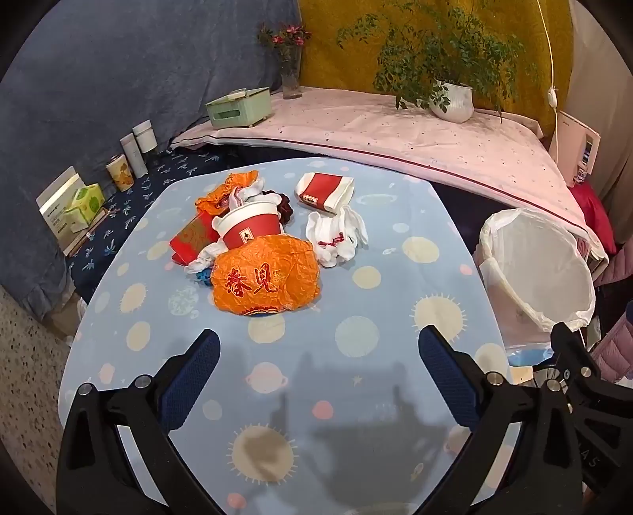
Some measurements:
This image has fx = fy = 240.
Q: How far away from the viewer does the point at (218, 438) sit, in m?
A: Roughly 0.181 m
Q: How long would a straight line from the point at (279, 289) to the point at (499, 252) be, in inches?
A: Roughly 16.5 in
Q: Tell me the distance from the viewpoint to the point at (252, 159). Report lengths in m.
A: Roughly 0.829 m
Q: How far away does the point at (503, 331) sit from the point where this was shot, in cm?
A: Roughly 25.0 cm
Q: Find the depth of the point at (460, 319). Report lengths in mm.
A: Roughly 243 mm
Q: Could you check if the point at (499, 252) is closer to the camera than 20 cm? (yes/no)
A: No
